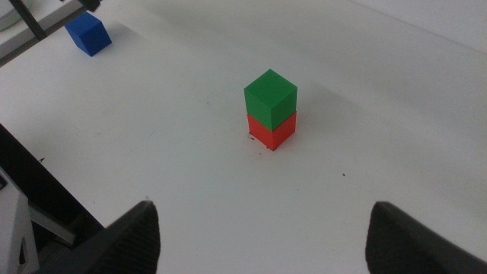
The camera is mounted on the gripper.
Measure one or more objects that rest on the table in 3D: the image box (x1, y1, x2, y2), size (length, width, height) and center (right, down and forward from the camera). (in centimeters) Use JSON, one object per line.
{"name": "red cube", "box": [247, 112, 297, 151], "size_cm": [6.8, 3.7, 4.5], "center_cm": [4.1, -0.4, 49.5]}

